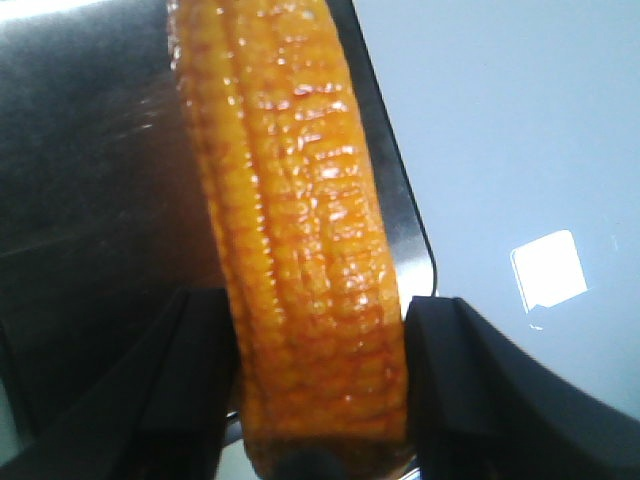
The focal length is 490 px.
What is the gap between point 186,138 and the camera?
15.0 centimetres

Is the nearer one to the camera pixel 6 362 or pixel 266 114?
pixel 266 114

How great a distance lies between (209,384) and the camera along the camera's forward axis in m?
0.084

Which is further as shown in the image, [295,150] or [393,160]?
[393,160]

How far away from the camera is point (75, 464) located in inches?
2.60

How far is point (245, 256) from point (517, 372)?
0.051 metres

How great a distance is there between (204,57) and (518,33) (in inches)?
8.95

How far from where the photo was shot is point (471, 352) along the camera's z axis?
0.094 meters

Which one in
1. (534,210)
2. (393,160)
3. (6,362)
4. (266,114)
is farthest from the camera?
(534,210)

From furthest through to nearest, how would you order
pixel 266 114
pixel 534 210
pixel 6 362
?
pixel 534 210 → pixel 6 362 → pixel 266 114

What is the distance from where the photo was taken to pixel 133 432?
0.238 ft

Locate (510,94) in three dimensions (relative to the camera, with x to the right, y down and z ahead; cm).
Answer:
(10.0, -6.5, 25.9)

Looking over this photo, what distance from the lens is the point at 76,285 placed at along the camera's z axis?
0.134m

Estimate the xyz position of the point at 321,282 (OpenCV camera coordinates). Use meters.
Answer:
(0.000, 0.012, 0.093)

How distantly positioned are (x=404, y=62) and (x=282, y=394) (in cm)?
18.3

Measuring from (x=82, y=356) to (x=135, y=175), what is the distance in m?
0.052

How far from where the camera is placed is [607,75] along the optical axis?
0.293 m

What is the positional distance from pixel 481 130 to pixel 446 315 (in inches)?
6.57

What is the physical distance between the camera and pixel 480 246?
24.1cm

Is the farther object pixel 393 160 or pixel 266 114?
pixel 393 160

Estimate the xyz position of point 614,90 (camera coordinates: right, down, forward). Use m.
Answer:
(0.174, -0.076, 0.294)

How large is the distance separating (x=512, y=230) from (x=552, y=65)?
0.099 metres

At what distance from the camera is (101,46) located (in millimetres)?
143
